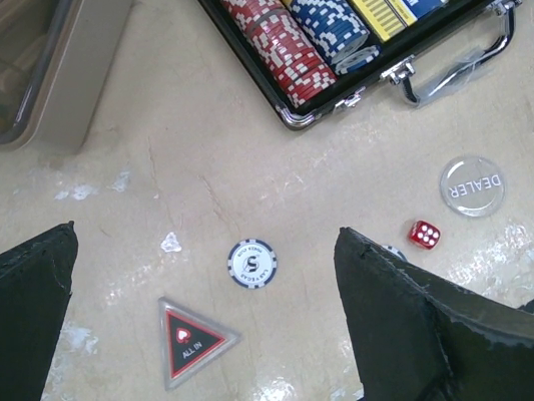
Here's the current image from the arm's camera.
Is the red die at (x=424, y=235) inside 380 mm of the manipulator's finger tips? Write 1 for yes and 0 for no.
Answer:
1
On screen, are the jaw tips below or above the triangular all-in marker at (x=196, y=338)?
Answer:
The jaw tips appear above the triangular all-in marker at (x=196, y=338) in the picture.
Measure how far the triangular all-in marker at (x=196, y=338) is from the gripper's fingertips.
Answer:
It measures 22.7 cm.
